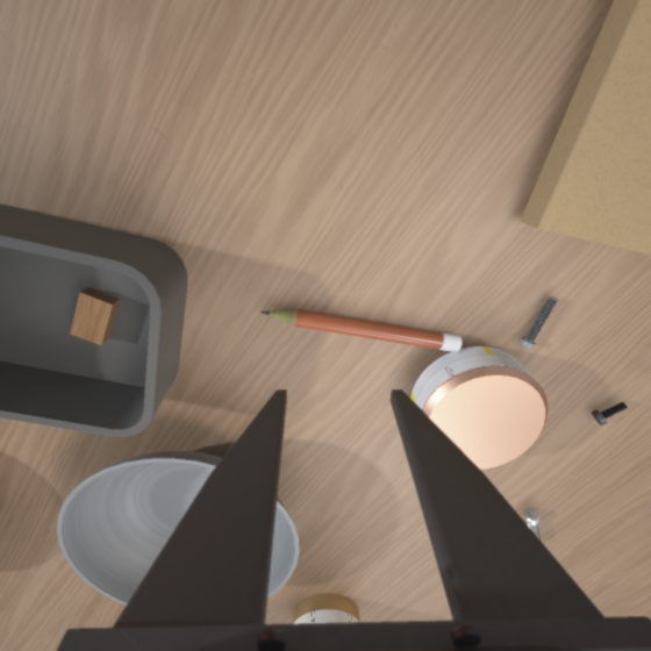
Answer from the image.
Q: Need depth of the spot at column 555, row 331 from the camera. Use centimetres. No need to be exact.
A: 27 cm
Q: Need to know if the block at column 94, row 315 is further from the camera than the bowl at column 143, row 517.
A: no
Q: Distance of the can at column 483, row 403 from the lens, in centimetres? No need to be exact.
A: 25 cm
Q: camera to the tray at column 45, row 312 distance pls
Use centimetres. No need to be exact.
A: 25 cm
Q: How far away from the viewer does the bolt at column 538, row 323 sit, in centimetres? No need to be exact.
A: 26 cm
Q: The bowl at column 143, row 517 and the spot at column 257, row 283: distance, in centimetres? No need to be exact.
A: 23 cm
